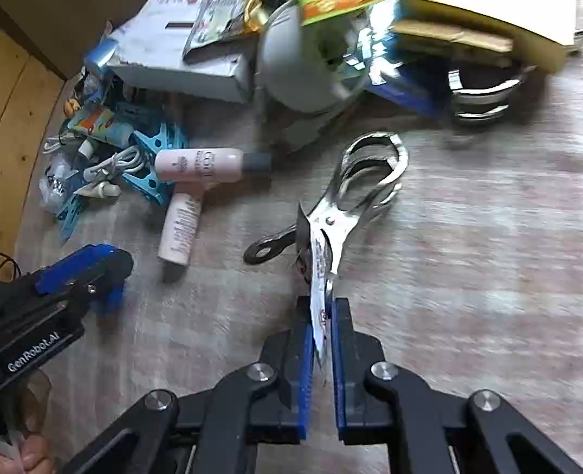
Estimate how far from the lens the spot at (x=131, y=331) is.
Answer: The depth is 22.1 centimetres.
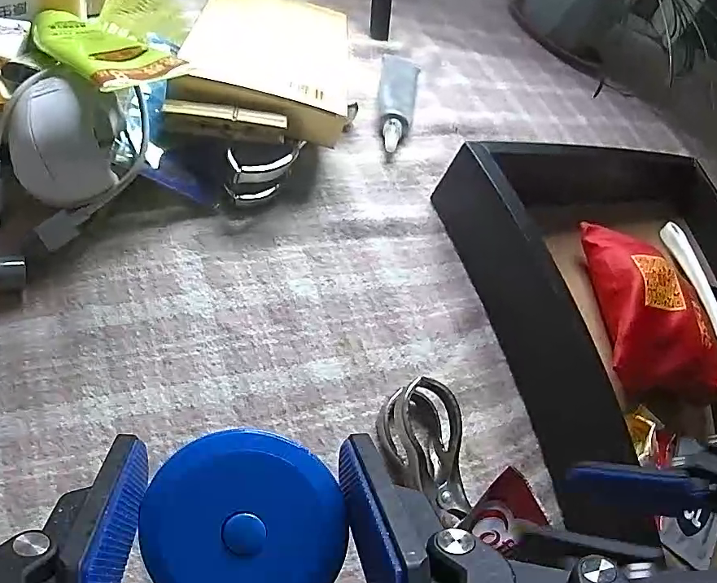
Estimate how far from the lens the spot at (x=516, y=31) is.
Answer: The depth is 48.2 centimetres.
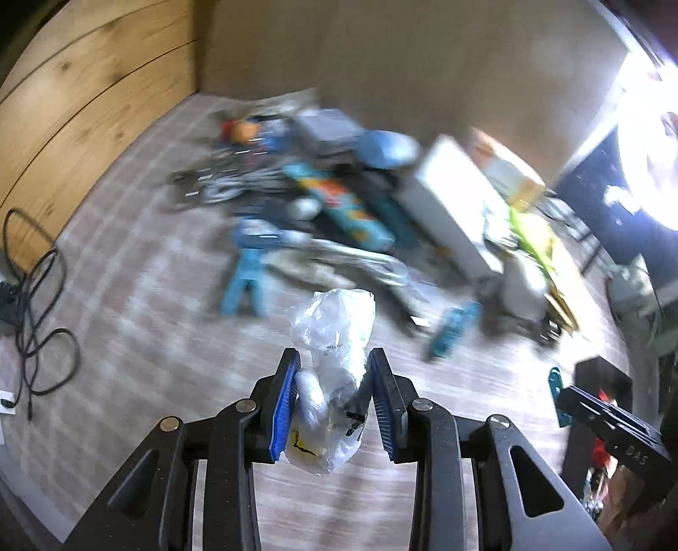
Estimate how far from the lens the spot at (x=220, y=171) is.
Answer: The depth is 19.7 centimetres.
